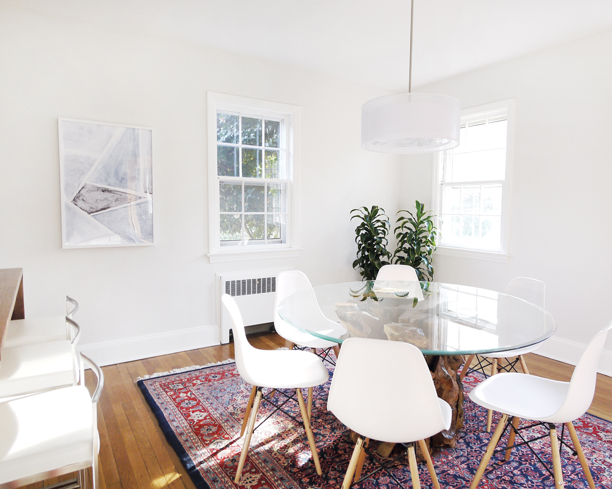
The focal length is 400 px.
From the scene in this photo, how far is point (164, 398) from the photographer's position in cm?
279

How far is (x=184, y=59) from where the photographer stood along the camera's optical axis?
3.51 metres

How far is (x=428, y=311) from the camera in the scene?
89.8 inches

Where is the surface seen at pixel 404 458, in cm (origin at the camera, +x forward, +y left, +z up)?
(212, -52, -114)

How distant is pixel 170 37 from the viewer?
340 centimetres

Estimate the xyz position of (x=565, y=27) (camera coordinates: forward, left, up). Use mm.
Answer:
(3123, -2030, 1700)

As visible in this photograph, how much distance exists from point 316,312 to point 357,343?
0.89 m

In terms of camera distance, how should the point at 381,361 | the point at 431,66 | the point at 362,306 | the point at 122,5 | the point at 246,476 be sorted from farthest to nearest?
the point at 431,66 → the point at 122,5 → the point at 362,306 → the point at 246,476 → the point at 381,361

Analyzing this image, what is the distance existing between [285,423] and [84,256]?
208 centimetres

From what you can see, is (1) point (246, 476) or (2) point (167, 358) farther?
(2) point (167, 358)

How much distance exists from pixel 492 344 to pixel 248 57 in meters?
3.34

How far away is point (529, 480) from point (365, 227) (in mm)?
2848

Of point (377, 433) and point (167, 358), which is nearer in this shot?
point (377, 433)

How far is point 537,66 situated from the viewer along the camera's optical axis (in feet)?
11.9

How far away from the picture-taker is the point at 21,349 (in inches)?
71.8

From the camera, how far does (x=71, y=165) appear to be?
310 centimetres

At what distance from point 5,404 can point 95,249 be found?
2074mm

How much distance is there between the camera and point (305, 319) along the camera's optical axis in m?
2.13

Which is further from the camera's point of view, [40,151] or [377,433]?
[40,151]

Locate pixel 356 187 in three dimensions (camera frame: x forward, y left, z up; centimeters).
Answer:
(467, -59, 66)

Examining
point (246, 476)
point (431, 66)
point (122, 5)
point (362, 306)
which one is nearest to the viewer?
point (246, 476)

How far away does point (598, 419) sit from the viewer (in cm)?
254

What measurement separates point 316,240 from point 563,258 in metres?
2.34
